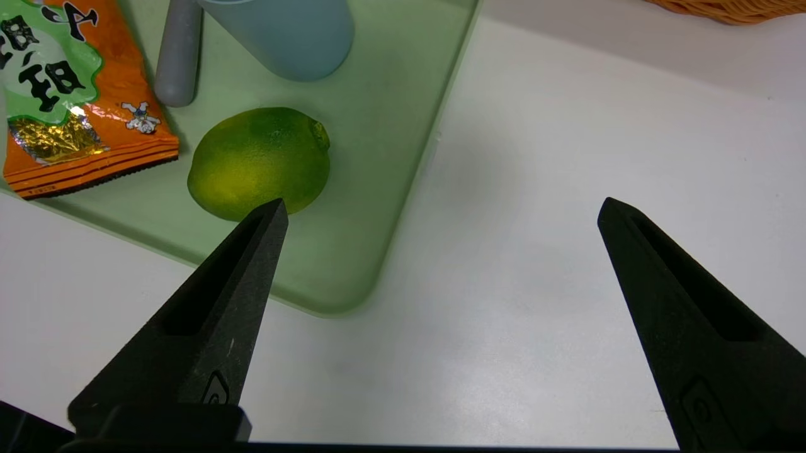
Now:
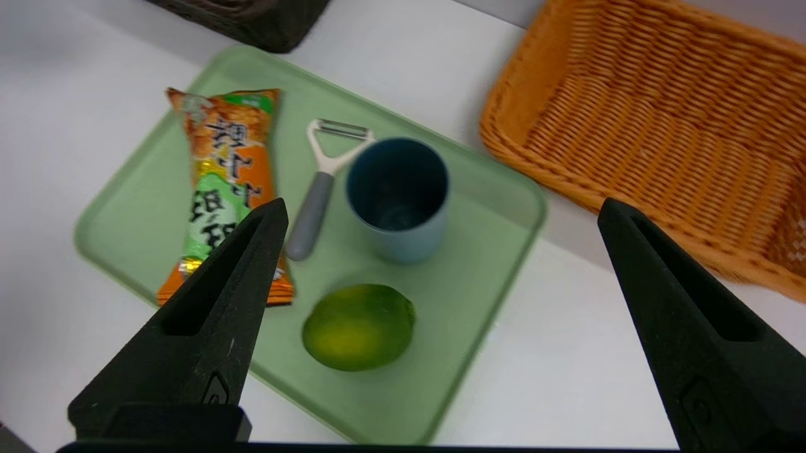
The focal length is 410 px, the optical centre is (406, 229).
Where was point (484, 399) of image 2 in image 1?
[435, 227]
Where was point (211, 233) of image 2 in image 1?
[35, 79]
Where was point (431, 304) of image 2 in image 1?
[355, 127]
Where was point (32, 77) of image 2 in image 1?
out of view
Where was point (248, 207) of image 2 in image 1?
[81, 41]
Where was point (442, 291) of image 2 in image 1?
[367, 109]
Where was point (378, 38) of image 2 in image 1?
out of view
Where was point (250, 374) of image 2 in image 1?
[159, 250]
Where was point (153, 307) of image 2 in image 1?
[26, 199]
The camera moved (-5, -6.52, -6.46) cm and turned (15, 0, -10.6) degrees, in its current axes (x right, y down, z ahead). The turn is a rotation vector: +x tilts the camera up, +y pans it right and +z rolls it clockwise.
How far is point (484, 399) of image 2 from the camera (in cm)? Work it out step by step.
Same point in image 1: (435, 227)
Lens distortion: small
With the camera's turn undone = (435, 227) rotated by (-15, 0, 10.6) degrees = (426, 342)
Disparity in x = 426 - 484 = -58 px
Pixels from centre = 426 - 406 = 20 px
Depth = (focal length * move right - pixels from centre * move ahead) / disparity = (410 * (-5) - 20 * (-6.46)) / (-58) = (-2050 - (-129.2)) / (-58) = -1920.8 / (-58) = 33.1 cm
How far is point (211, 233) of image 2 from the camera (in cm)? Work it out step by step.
Same point in image 1: (35, 79)
Lens distortion: small
With the camera's turn undone = (35, 79) rotated by (-15, 0, 10.6) degrees = (85, 133)
Disparity in x = 85 - 211 = -126 px
Pixels from centre = 85 - 406 = -321 px
Depth = (focal length * move right - pixels from centre * move ahead) / disparity = (410 * (-5) - (-321) * (-6.46)) / (-126) = (-2050 - 2073.66) / (-126) = -4123.66 / (-126) = 32.7 cm
